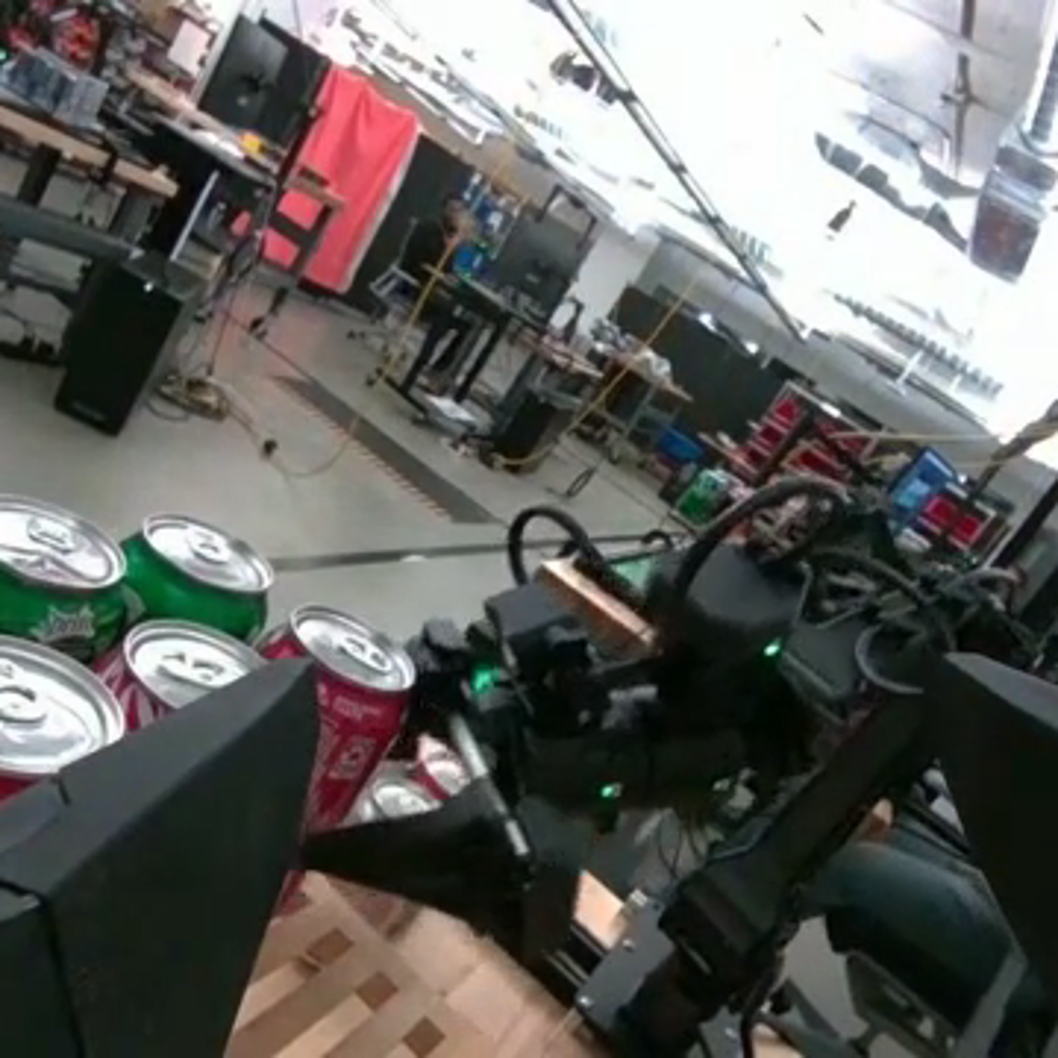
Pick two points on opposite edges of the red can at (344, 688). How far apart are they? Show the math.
Physical size ~ 7.0 cm
Opposite edges: (324, 608), (367, 779)
Apparent size = sqrt((367 - 324)**2 + (779 - 608)**2) = 176 px
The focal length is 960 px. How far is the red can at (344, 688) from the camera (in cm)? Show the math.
Distance from the camera = focal length * physical size / apparent size = 960 * 7.0 / 176 = 38.2 cm
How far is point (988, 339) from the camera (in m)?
4.735
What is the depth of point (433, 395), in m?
5.645
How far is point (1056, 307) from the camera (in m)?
4.634
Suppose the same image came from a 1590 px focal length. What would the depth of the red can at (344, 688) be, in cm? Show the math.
Distance from the camera = focal length * physical size / apparent size = 1590 * 7.0 / 176 = 63.2 cm
